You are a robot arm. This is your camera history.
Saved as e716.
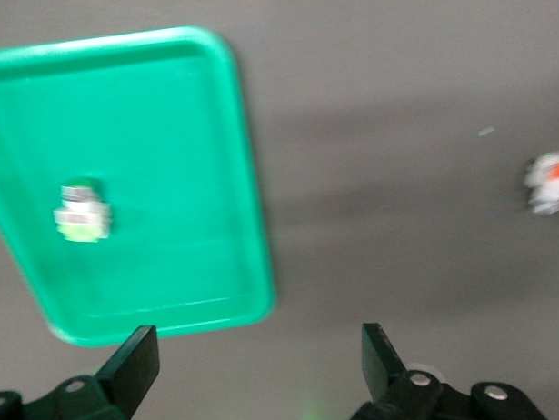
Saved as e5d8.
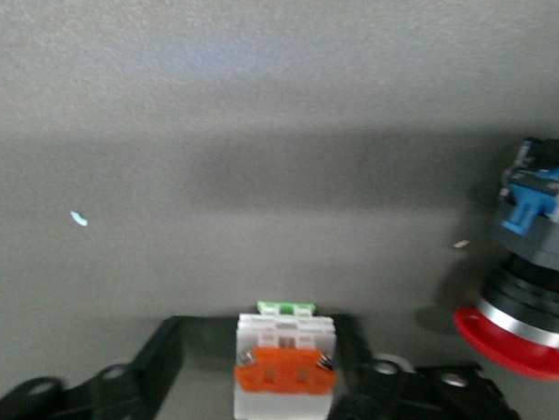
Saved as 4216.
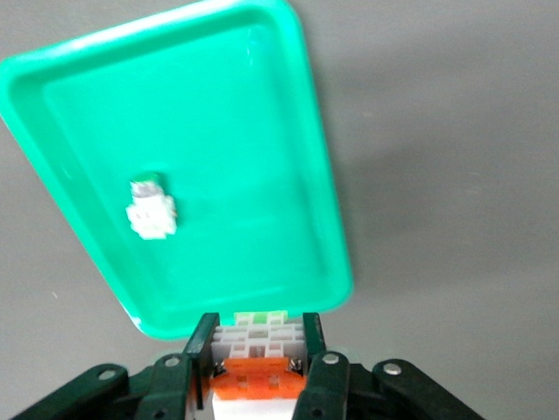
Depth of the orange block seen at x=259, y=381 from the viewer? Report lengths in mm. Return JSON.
{"result_mm": 125}
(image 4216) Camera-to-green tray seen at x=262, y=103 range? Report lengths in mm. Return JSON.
{"result_mm": 326}
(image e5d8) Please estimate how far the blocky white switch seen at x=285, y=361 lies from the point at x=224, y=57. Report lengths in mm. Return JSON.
{"result_mm": 106}
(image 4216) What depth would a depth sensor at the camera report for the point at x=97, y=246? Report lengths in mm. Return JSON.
{"result_mm": 369}
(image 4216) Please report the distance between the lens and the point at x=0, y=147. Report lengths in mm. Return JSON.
{"result_mm": 346}
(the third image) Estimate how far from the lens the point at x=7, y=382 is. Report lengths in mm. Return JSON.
{"result_mm": 516}
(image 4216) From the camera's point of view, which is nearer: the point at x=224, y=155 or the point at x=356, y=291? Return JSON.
{"result": "point at x=224, y=155"}
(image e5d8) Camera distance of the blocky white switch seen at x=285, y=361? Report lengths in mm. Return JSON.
{"result_mm": 123}
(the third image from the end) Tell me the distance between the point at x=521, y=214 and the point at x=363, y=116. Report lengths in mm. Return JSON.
{"result_mm": 243}
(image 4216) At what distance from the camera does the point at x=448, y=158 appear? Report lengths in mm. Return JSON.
{"result_mm": 352}
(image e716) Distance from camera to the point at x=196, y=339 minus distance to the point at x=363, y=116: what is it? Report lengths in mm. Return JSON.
{"result_mm": 108}
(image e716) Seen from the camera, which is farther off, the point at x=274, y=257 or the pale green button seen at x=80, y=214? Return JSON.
{"result": "point at x=274, y=257"}
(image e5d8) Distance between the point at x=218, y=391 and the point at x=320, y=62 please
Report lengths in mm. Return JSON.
{"result_mm": 149}
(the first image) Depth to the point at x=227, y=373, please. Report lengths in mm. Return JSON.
{"result_mm": 506}
